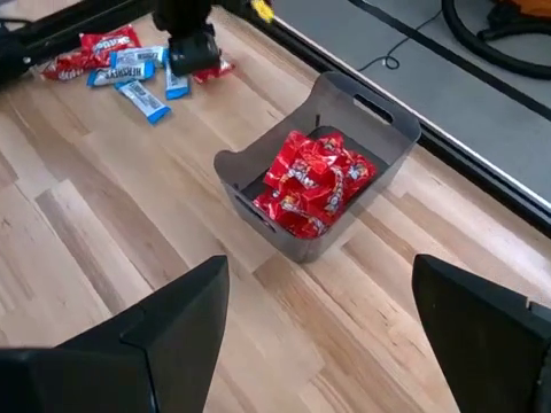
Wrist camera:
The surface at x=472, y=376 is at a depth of 0.076 m.
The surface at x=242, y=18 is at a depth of 0.619 m.
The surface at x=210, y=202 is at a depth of 0.445 m.
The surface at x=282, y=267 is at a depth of 0.402 m.
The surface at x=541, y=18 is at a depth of 1.844 m.
